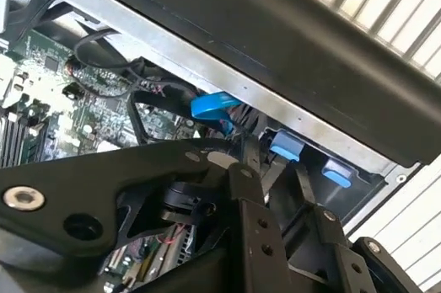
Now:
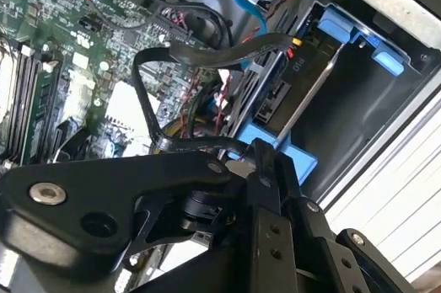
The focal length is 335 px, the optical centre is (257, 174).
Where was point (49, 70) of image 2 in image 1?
[35, 133]
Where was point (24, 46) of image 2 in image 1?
[10, 113]
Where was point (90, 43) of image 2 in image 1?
[74, 107]
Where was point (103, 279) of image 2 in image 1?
on the gripper
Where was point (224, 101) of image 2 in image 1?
hidden
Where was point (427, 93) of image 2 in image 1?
[373, 204]
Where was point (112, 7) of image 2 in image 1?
[94, 77]
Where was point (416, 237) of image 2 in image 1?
hidden
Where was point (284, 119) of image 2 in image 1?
hidden
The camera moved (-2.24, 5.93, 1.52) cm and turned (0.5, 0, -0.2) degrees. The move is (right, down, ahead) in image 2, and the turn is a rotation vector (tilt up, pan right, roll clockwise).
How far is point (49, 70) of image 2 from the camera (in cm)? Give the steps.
Match in image 1: (35, 133)
Lens distortion: small
With the camera's turn undone = (35, 133) rotated by (-0.5, 0, 0.2) degrees = (35, 135)
Parallax in y = 135 - 70 = 65 px
Pixels from centre = 135 - 174 = -39 px
Depth = (focal length · move down - pixels from centre · move ahead) / parallax = (335 · 5.93 - (-39) · 1.52) / 65 = (1986.55 - (-59.28)) / 65 = 2045.83 / 65 = 31.5 cm
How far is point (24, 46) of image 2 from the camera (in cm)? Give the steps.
Match in image 1: (10, 113)
Lens distortion: small
With the camera's turn undone = (10, 113) rotated by (-0.5, 0, 0.2) degrees = (11, 115)
Parallax in y = 115 - 46 = 69 px
Pixels from centre = 115 - 174 = -59 px
Depth = (focal length · move down - pixels from centre · move ahead) / parallax = (335 · 5.93 - (-59) · 1.52) / 69 = (1986.55 - (-89.68)) / 69 = 2076.23 / 69 = 30.1 cm
